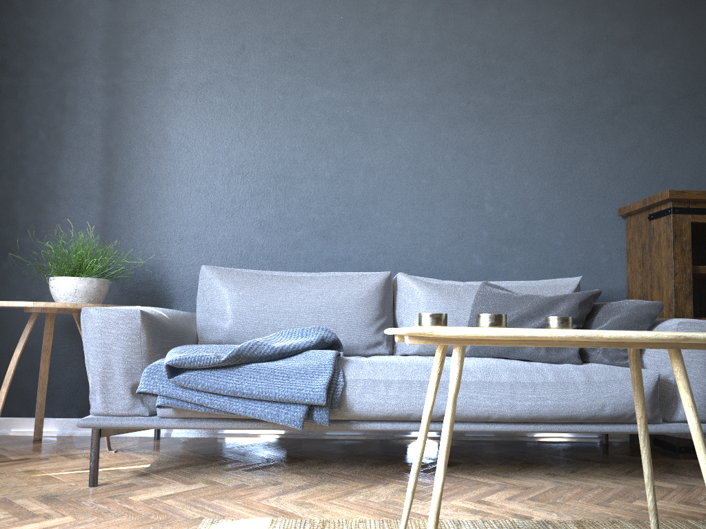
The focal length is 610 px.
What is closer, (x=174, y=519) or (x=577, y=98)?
(x=174, y=519)

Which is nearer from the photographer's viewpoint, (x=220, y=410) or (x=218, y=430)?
(x=220, y=410)

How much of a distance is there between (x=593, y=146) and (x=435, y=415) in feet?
6.13

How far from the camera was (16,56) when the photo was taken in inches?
119

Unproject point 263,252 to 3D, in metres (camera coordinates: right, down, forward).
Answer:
(-0.44, -0.11, 3.01)

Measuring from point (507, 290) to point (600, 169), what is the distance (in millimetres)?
977

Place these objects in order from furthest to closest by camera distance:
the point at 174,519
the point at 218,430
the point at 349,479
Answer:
1. the point at 218,430
2. the point at 349,479
3. the point at 174,519

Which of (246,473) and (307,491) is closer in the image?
(307,491)

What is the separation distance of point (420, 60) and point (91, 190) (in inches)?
69.9

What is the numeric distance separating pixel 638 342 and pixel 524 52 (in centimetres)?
227

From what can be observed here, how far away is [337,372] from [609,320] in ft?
3.56

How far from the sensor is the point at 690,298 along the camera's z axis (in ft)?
8.82

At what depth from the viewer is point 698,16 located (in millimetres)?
3260

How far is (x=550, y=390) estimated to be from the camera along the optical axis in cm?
210

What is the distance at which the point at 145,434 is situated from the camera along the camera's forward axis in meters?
2.89

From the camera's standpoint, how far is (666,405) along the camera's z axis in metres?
2.21

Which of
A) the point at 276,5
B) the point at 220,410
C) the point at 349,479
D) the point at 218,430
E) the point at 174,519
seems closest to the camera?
the point at 174,519

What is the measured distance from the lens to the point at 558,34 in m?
3.20

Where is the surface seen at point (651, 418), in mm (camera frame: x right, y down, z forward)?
(1034, 500, 2119)

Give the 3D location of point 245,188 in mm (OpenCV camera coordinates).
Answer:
(-532, -427, 3035)

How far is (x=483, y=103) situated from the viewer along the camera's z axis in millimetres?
3147

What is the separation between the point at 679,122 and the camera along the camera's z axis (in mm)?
3205

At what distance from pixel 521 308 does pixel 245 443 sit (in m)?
1.37
